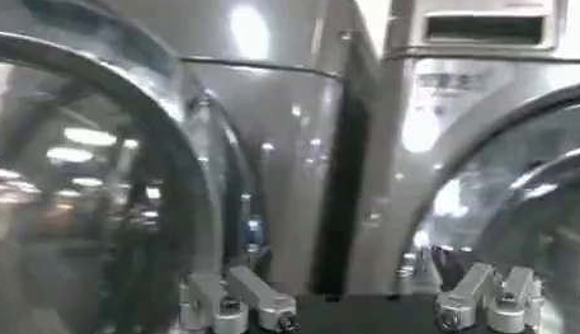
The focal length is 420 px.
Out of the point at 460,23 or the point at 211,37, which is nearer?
the point at 460,23

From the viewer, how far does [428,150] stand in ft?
1.70

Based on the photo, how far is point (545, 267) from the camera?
0.52 m

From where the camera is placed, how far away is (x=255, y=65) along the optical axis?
2.167ft

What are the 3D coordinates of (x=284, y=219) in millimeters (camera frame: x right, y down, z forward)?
(-6, 73, 604)

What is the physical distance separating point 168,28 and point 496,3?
1.700ft

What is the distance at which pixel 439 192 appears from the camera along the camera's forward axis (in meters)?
0.51

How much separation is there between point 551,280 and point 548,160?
0.16m

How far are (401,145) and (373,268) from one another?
0.16 meters

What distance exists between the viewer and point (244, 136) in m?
0.65

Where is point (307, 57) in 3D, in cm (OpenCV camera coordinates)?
(2.8, -16.4, 63.1)

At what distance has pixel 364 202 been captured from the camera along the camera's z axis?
0.55 metres

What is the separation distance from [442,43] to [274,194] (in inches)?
12.26

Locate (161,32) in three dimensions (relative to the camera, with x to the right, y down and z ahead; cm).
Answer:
(-21.5, -22.8, 73.1)

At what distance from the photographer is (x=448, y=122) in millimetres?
512

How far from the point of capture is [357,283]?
0.54 metres

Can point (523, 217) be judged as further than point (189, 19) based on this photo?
No

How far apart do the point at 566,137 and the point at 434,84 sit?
0.17 meters

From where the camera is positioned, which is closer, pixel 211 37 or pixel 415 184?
pixel 415 184

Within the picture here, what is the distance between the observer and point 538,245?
518 mm

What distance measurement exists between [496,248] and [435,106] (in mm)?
195
